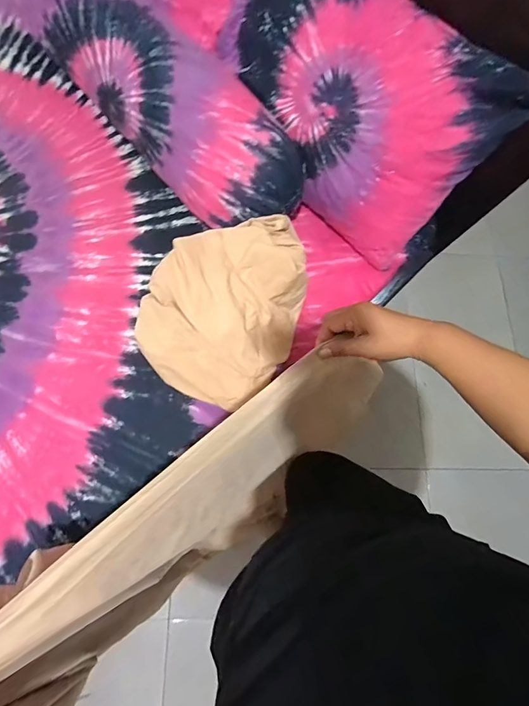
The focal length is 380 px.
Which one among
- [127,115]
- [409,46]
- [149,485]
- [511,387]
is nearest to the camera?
[511,387]

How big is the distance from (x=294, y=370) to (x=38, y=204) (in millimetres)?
779

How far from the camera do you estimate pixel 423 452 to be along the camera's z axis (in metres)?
1.322

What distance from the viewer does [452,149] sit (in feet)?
2.261

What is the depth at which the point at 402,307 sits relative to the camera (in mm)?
1429

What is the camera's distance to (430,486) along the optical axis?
1.287 meters

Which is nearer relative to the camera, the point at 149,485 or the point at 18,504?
the point at 149,485

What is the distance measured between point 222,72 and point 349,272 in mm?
494

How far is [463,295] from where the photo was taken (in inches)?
55.06

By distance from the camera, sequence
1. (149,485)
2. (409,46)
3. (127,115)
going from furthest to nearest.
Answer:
(127,115) → (409,46) → (149,485)

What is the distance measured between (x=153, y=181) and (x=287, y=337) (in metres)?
0.502

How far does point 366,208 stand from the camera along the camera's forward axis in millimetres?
785

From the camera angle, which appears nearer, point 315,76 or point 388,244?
point 315,76

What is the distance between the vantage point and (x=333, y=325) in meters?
0.455

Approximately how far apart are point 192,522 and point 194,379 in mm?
280

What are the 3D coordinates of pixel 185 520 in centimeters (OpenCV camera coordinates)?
(-10.3, 21.4, 51.5)

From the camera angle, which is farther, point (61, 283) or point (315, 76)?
point (61, 283)

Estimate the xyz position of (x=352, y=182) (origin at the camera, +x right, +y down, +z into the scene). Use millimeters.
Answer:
(182, -353, 765)

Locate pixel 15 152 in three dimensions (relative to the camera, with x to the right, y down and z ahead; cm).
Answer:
(-61.2, -49.3, 88.7)

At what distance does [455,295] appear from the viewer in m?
1.398

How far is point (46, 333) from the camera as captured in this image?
788 millimetres

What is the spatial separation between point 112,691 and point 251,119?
1.718 meters

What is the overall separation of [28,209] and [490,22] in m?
1.036
